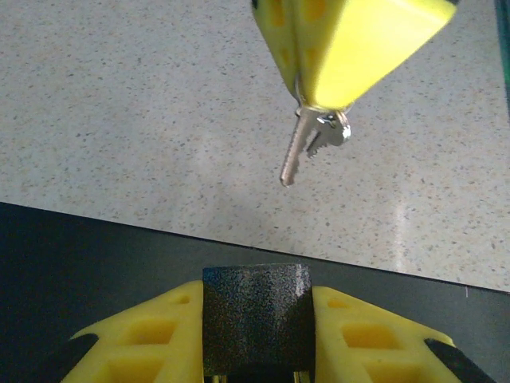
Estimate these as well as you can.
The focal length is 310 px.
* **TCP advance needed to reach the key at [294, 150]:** 0.019 m
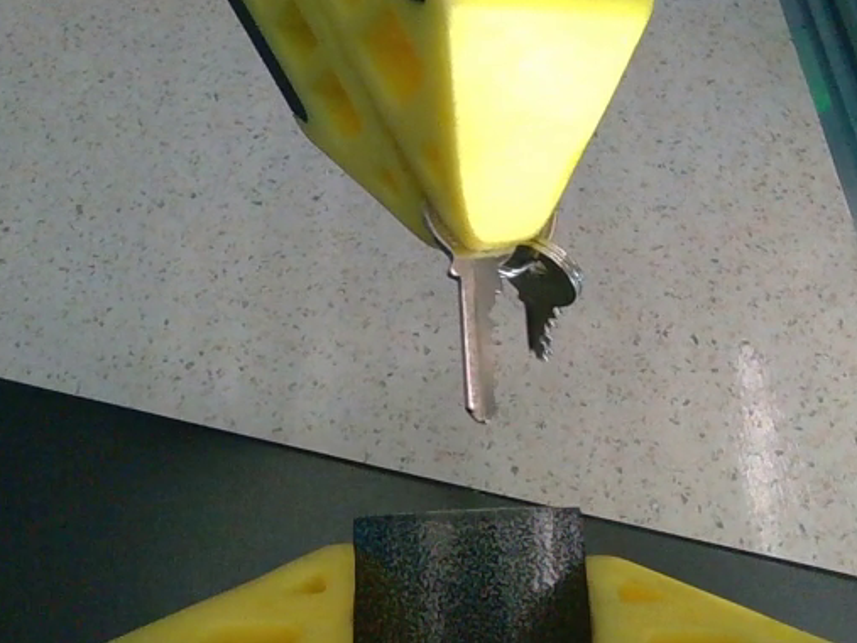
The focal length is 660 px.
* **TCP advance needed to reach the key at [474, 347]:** 0.013 m
